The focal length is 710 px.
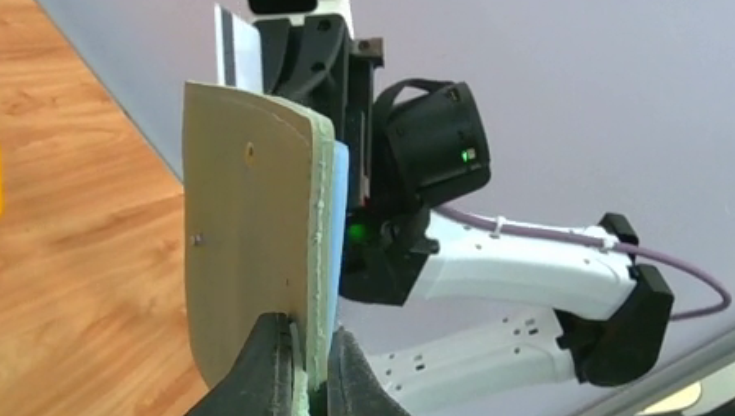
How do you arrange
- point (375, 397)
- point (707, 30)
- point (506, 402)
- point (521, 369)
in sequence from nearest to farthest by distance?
point (375, 397), point (521, 369), point (707, 30), point (506, 402)

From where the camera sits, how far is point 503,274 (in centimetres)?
53.0

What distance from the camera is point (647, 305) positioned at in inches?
21.98

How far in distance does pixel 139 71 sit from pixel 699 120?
0.72 metres

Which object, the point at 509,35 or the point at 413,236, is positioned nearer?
the point at 413,236

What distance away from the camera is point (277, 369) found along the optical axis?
111 millimetres

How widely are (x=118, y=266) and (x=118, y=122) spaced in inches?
9.76

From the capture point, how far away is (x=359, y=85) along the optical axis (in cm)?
38.9

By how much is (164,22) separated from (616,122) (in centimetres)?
60.3

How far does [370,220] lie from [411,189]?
0.123 feet

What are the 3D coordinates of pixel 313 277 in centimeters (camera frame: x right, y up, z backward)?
(-0.9, -1.2, -12.0)

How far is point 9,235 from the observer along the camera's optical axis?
2.129 ft

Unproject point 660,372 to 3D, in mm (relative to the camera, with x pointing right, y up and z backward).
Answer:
(353, -200, -870)

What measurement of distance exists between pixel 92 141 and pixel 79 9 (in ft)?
0.92

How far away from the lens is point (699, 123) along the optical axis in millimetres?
809

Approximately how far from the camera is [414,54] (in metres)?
0.88

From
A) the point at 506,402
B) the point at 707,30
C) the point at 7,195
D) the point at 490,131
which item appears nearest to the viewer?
the point at 7,195

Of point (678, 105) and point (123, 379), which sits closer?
point (123, 379)

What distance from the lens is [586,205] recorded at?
864 millimetres

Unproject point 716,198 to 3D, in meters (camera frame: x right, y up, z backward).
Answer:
(0.390, 0.009, -0.821)

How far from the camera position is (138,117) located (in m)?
1.02

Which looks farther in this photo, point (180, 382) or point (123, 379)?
point (180, 382)

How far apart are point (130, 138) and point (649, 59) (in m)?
0.63
